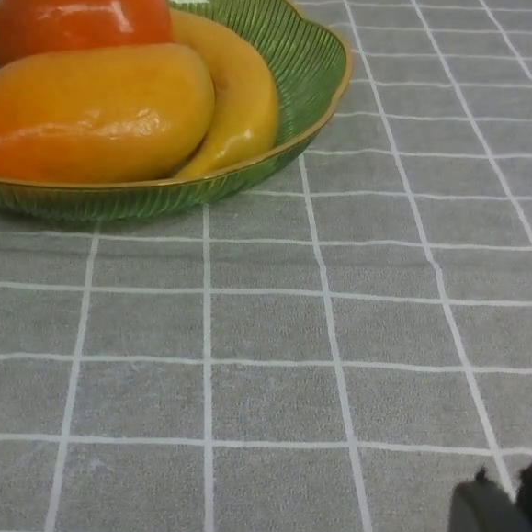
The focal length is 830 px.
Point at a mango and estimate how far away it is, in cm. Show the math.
Location: (85, 117)
Endpoints: (82, 50), (90, 183)
Size in pixels = sqrt((90 - 82)^2 + (183 - 50)^2) = 133 px
Physical size: about 5.8 cm
Depth = focal length * physical size / size in pixels = 830 * 5.8 / 133 = 36.2 cm
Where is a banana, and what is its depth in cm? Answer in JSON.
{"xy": [244, 126], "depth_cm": 37.0}
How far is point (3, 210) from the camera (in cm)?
37.7
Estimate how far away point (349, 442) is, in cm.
28.3
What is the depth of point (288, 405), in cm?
29.5
